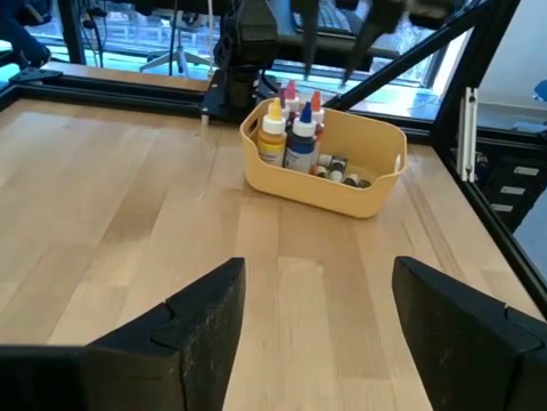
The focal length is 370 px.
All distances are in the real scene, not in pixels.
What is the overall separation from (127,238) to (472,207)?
47.1cm

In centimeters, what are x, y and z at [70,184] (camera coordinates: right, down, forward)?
(-24.9, -2.6, 45.2)

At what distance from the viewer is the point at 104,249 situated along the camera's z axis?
37.9 cm

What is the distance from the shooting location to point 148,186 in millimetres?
470

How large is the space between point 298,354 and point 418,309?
0.830ft

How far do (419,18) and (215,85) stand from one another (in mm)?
404

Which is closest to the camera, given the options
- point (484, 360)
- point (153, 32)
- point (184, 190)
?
point (484, 360)

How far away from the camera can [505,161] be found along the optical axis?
26.31 inches

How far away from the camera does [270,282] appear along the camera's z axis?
1.233ft

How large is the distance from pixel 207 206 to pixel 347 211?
0.17m

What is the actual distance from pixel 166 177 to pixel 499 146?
1.889ft

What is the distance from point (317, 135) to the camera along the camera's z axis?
0.47m

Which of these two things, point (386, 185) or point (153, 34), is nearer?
point (386, 185)

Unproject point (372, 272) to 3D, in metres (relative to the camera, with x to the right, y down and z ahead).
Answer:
(0.109, 0.074, 0.405)

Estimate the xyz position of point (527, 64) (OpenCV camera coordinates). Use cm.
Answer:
(199.1, -110.4, 286.7)

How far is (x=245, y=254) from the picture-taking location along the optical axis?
1.316ft

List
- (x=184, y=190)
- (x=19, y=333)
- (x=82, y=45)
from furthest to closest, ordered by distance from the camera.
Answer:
(x=82, y=45), (x=184, y=190), (x=19, y=333)

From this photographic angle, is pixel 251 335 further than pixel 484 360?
Yes

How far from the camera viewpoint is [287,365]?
0.31 m

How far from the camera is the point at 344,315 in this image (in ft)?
1.17

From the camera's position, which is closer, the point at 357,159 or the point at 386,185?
the point at 386,185

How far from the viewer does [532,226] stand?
6.398ft

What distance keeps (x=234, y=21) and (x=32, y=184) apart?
0.36 metres
